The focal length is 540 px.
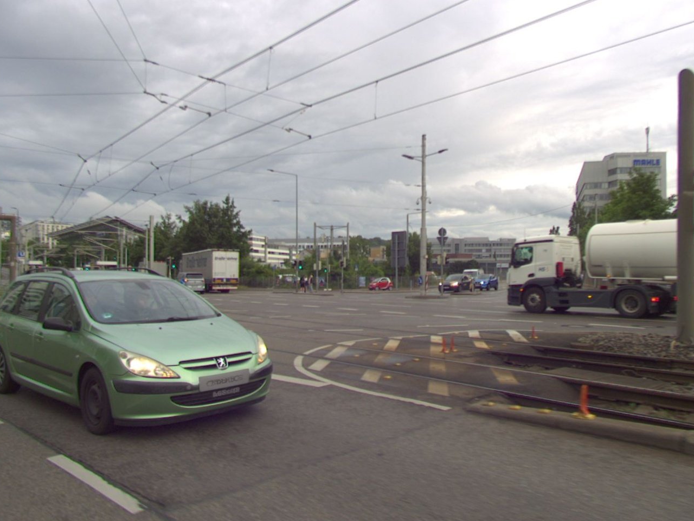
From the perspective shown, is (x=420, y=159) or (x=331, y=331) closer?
(x=331, y=331)

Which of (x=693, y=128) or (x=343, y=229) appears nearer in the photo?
(x=693, y=128)

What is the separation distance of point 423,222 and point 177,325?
100ft

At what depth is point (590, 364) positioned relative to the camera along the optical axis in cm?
1043

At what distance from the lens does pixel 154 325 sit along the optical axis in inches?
241

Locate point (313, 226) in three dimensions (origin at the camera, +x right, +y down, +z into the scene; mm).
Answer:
(-4313, -4287, 70174)

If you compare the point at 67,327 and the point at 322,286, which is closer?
the point at 67,327

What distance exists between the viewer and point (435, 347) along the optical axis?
11594mm

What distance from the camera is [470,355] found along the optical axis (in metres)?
10.3

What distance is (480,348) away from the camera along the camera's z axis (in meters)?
11.5

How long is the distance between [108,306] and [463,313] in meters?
17.9

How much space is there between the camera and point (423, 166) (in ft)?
118

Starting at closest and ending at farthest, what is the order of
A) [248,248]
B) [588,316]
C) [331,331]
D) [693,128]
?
[693,128], [331,331], [588,316], [248,248]

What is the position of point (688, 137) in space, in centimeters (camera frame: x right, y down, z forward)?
(672, -236, 1050)

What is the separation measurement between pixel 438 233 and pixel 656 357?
28.1 metres

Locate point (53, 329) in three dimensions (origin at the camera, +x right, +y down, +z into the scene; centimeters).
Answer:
(-310, 71, 579)

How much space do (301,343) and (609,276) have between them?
41.5 feet

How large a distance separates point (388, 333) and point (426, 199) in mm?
22414

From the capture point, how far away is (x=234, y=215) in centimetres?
7472

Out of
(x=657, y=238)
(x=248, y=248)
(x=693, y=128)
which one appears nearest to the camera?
(x=693, y=128)

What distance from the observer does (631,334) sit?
12.0m

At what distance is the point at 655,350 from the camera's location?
10.5 meters

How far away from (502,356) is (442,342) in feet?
7.78
